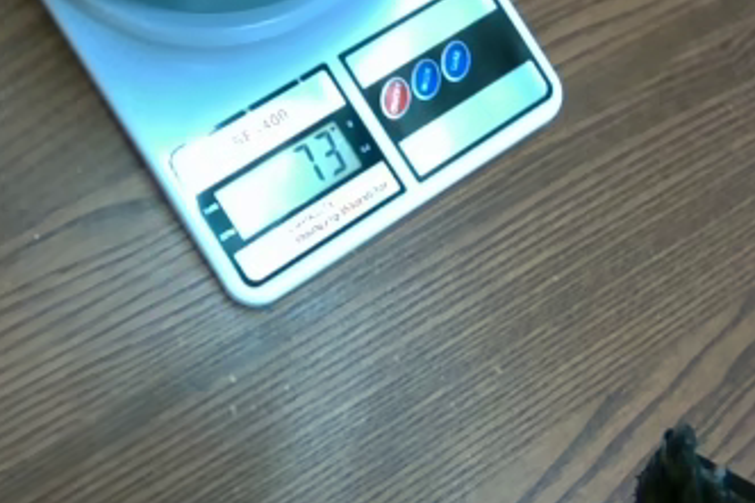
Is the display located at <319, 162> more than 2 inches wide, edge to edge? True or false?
False.
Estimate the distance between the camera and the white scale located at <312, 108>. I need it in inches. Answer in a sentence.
The distance between the lens and the white scale located at <312, 108> is 10.5 inches.
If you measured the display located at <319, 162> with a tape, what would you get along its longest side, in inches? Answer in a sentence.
The longest visible dimension of the display located at <319, 162> is 2.0 inches.
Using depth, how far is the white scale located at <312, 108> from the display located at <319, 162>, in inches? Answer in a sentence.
The real-world distance between the white scale located at <312, 108> and the display located at <319, 162> is approximately 0.8 inches.
